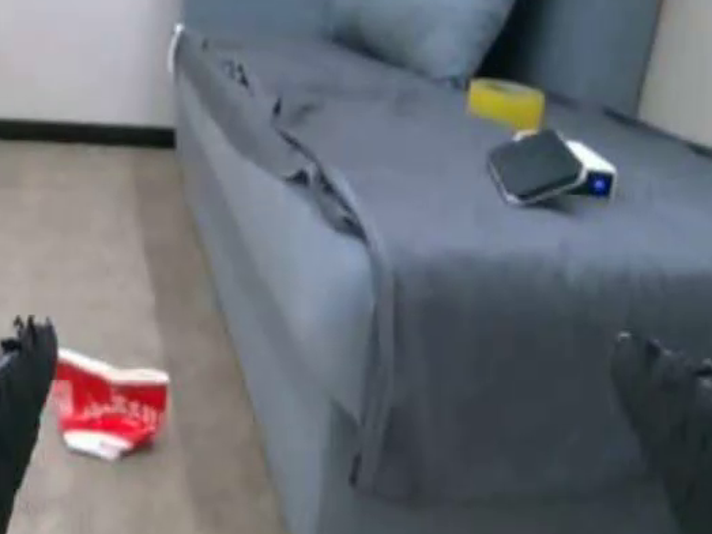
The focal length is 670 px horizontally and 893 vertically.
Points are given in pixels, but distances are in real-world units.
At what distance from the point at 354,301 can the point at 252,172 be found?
1.107 ft

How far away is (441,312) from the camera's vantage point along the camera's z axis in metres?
0.56

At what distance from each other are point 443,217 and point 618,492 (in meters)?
0.30

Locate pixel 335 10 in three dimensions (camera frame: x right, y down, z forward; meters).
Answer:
(-0.059, -0.492, 1.769)

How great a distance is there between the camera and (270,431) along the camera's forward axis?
0.82 m

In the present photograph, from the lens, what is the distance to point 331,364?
1.919ft

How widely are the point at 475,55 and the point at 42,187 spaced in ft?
3.31

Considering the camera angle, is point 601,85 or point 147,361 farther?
point 601,85

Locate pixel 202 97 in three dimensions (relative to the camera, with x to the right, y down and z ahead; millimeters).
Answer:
(-292, -238, 1248)

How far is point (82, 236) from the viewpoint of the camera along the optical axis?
1337mm

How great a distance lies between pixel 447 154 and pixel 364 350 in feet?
1.09

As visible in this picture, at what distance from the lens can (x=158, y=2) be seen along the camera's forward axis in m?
1.86

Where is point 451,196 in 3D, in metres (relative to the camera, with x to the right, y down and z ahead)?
(0.092, -0.050, 0.684)

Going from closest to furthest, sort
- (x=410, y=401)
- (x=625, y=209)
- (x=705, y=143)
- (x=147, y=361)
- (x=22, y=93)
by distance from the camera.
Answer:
1. (x=410, y=401)
2. (x=625, y=209)
3. (x=147, y=361)
4. (x=705, y=143)
5. (x=22, y=93)

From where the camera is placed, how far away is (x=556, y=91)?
136.6cm

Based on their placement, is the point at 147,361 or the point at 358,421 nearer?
the point at 358,421

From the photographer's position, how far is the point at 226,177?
991mm

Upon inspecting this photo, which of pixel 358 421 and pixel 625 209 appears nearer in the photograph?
pixel 358 421

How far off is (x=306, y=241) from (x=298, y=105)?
27.2 centimetres

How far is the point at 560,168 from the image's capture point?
0.74m

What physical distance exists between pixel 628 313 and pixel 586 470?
12.1 cm

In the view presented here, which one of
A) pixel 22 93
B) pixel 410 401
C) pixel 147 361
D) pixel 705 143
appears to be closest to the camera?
pixel 410 401

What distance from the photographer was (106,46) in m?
1.84
